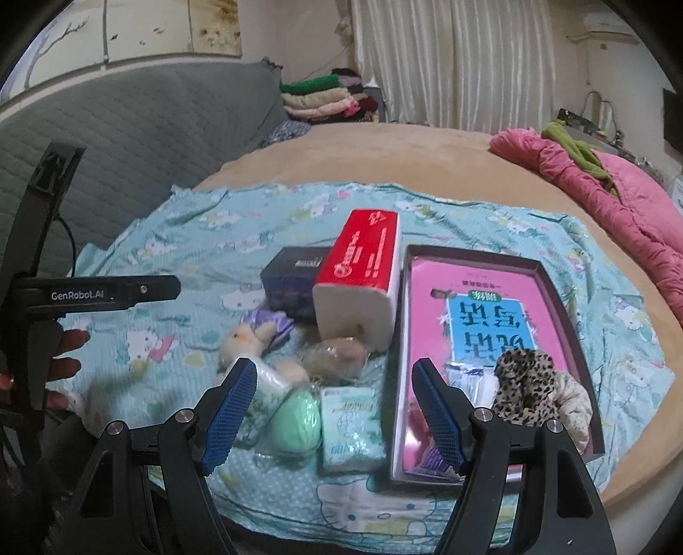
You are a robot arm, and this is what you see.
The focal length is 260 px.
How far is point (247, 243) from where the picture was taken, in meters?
about 0.470 meters
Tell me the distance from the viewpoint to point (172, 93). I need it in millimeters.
about 646 millimeters
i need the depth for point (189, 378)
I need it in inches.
about 10.3 inches
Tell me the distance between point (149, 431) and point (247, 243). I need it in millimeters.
about 443 millimeters
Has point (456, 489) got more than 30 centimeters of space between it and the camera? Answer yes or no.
no
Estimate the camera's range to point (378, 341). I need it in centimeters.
about 26.9 centimeters
